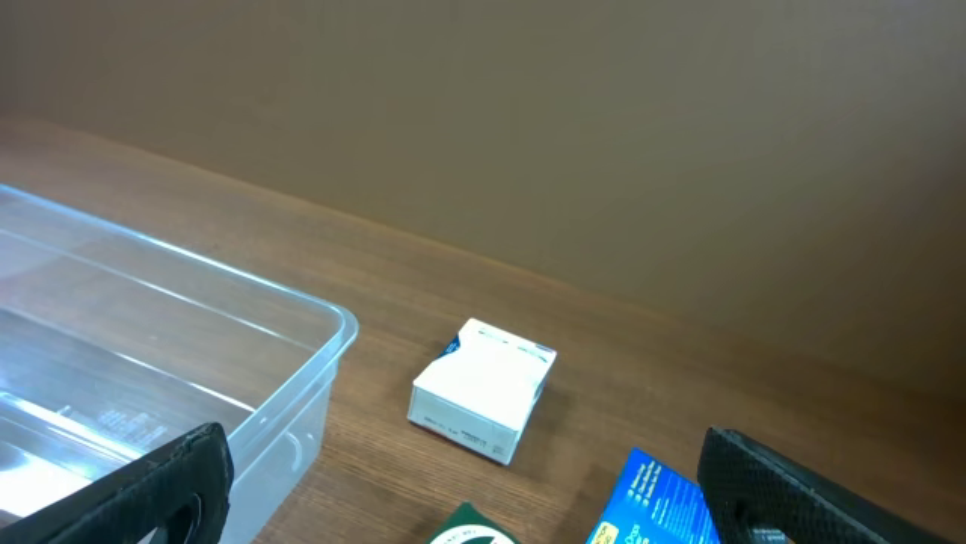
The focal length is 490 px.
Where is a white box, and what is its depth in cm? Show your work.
Pixel: (477, 387)
Endpoints: (430, 363), (532, 408)
Span in the image = sqrt((532 - 430)^2 + (408 - 363)^2) = 111 px
Actual span ≈ 8.0 cm
Distance from the camera = focal length * actual span / span in the image = 490 * 8.0 / 111 = 35.3 cm
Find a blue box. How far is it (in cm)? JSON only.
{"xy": [655, 514], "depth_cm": 28.5}
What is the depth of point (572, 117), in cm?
54.5
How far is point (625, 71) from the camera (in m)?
0.513
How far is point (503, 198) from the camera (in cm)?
60.3
